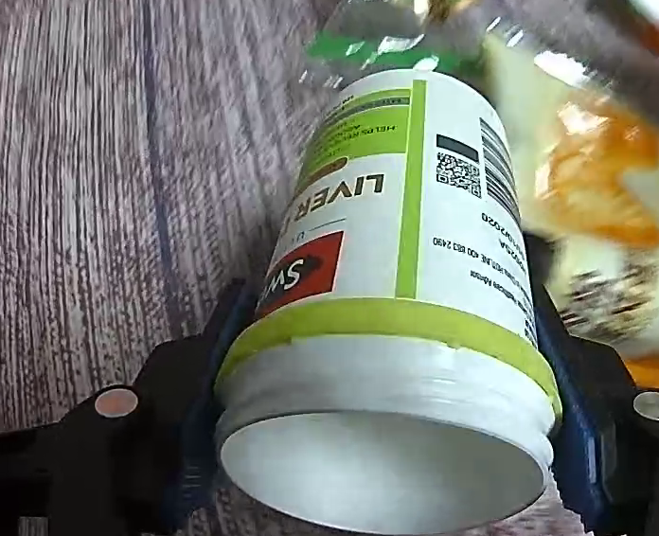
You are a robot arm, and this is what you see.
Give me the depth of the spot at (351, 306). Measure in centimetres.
7.8 cm
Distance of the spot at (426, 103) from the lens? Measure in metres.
0.109 m
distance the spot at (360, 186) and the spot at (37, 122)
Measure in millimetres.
177 mm
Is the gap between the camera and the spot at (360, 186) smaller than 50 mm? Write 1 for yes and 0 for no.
0
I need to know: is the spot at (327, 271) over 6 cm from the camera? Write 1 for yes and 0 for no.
1
